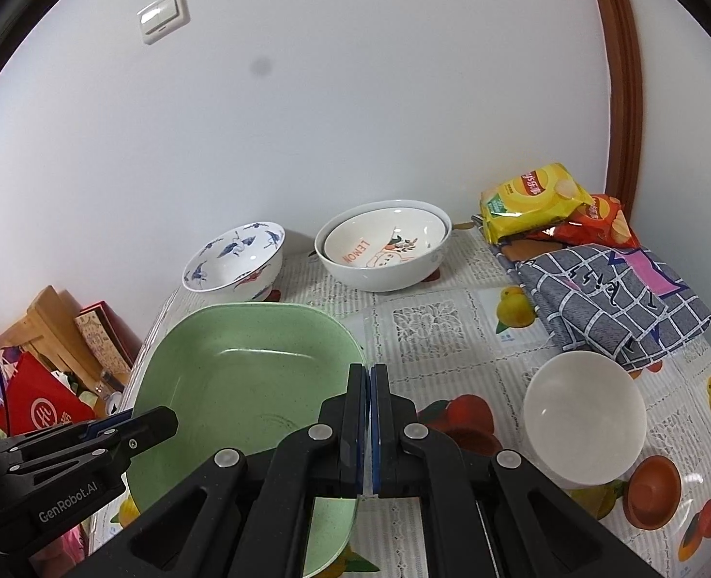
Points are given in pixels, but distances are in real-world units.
I'd like to know the distance between the point at (419, 187) and the point at (403, 212). Round it.

Around 6 cm, point to point.

If I'm looking through this camera, how far away is the point at (145, 139)? Round it.

That's 40 cm.

Tell me which of the point at (234, 298) and the point at (497, 327) is more distant from the lens.

The point at (234, 298) lies farther out.

